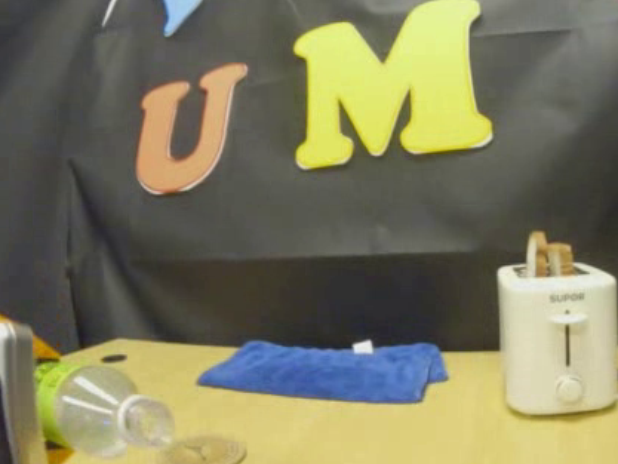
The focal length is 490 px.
closer to viewer the blue cloth located at (322, 371) vs the toaster located at (557, 338): toaster
pixel (125, 91) z distance from camera (centimetres): 130
the coaster located at (202, 455) distance from viewpoint (centimetres): 44
pixel (283, 55) camera distance (centimetres): 97
